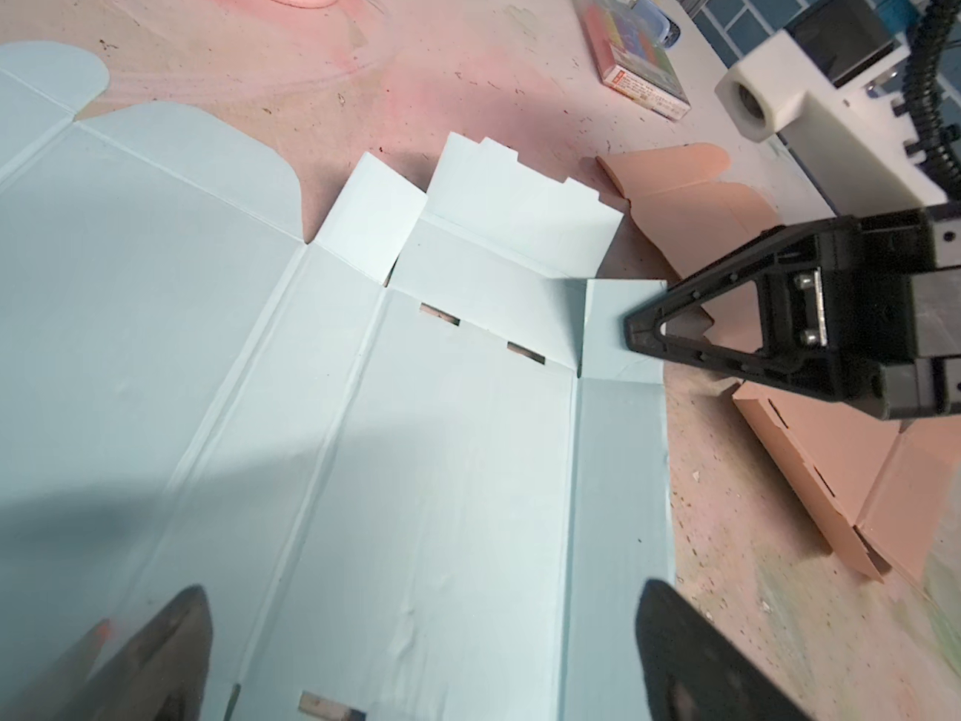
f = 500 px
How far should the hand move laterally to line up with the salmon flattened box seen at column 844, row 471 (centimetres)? Looks like 29.2 centimetres to the right.
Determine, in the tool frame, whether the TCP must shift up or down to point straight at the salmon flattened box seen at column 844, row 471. Shift down.
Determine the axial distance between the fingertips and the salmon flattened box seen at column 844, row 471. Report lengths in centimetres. 19.4 centimetres forward.
